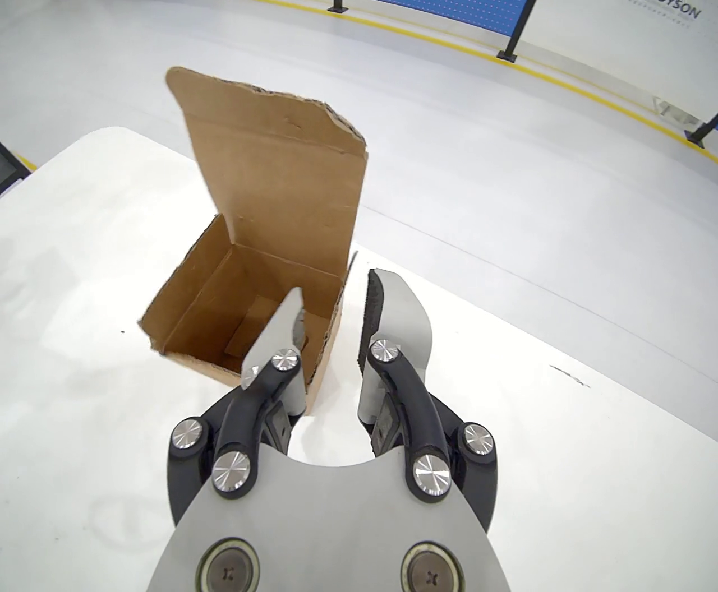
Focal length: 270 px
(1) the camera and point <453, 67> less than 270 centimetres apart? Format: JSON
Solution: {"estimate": true}
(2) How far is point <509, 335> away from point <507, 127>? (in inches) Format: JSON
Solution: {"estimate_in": 66.9}
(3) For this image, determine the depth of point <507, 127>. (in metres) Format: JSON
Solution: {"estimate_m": 1.413}
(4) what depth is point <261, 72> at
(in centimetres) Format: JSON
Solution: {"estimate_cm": 153.0}
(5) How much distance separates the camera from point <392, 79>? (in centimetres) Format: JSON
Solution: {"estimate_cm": 156.5}
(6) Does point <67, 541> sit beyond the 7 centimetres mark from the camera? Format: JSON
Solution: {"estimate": true}
